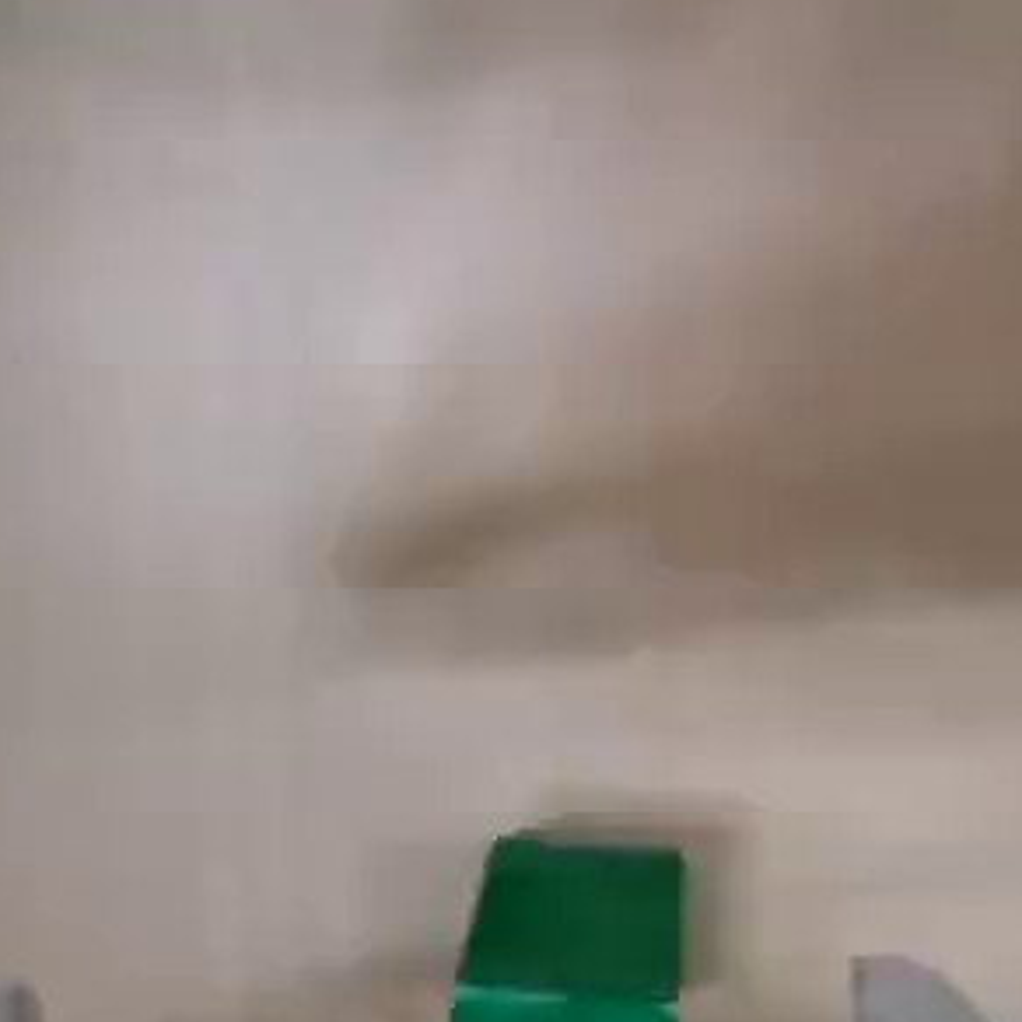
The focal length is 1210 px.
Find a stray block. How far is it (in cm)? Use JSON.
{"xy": [568, 981], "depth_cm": 11.3}
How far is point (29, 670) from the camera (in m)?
0.129
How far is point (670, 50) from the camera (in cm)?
10.2
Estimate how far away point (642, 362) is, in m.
0.114
